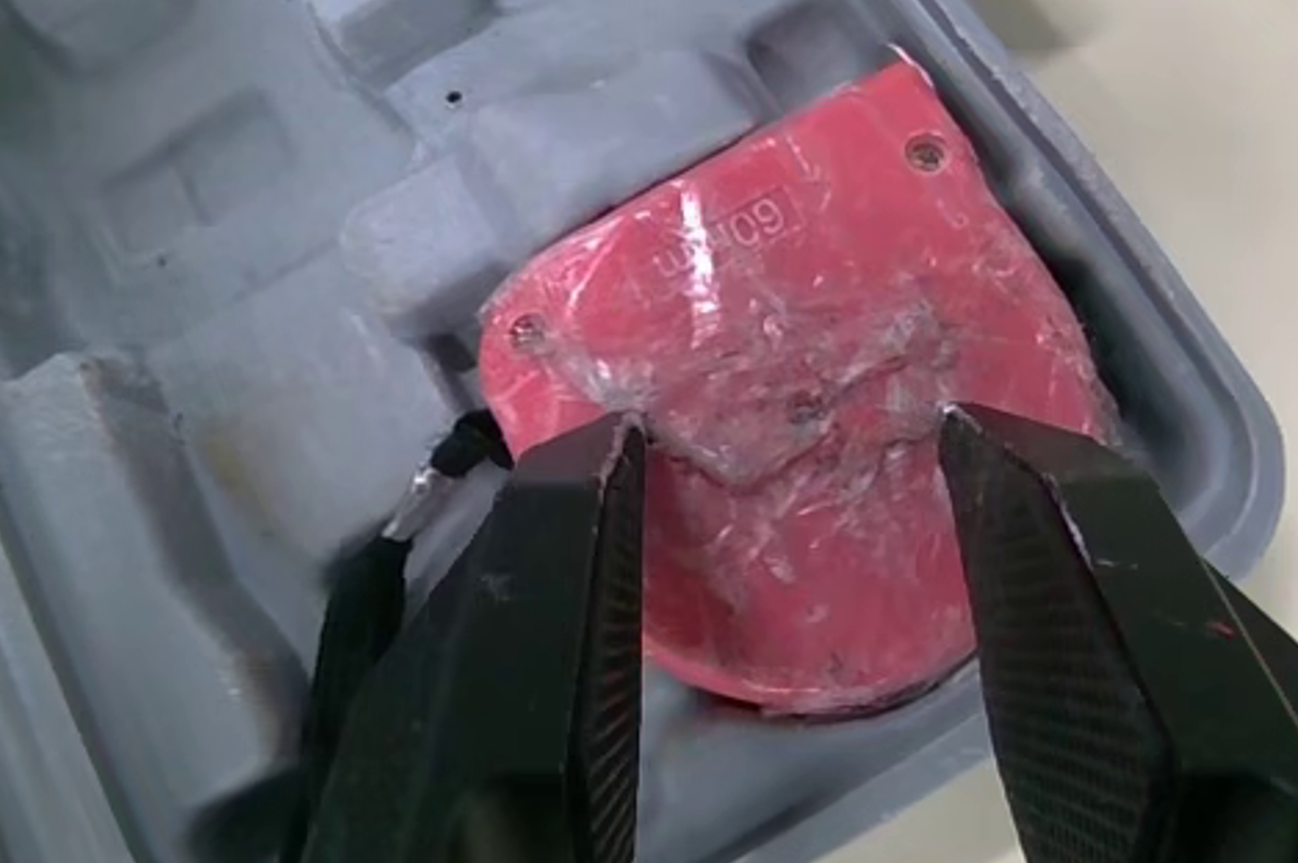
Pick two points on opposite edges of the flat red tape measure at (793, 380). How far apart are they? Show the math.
Real size ≈ 5.4 cm
Endpoints: (669, 180), (965, 657)
Apparent size = √((965 − 669)² + (657 − 180)²) = 561 px
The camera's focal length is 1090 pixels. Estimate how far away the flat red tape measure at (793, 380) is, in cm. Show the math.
Distance = focal length × real size / apparent size = 1090 × 5.4 / 561 = 10.5 cm
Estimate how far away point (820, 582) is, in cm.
9.9
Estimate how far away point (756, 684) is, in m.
0.097
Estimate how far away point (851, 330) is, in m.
0.104
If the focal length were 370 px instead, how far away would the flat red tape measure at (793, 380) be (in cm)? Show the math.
Distance = focal length × real size / apparent size = 370 × 5.4 / 561 = 3.6 cm
